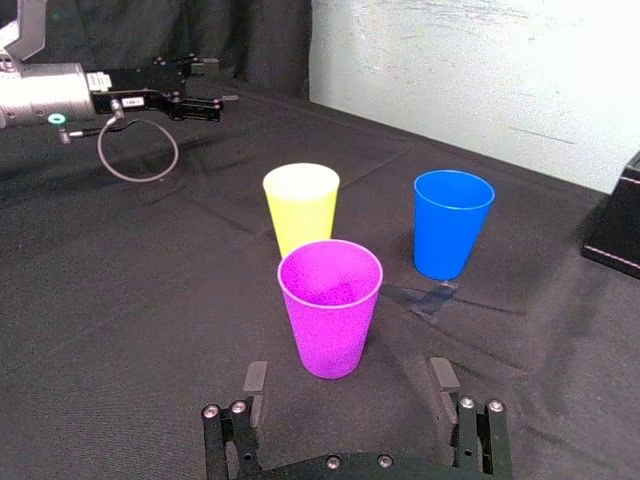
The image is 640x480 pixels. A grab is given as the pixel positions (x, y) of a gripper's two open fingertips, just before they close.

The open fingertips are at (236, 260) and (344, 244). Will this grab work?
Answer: No

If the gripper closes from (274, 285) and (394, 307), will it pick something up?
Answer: Yes

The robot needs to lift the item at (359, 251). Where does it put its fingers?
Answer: [[265, 304], [395, 304]]

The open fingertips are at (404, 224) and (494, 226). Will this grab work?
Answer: Yes

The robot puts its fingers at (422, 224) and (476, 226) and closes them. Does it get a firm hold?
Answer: No

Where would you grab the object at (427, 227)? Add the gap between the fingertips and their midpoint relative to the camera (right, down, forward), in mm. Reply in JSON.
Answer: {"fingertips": [[398, 209], [499, 228]], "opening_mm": 85, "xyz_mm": [106, -24, 339]}

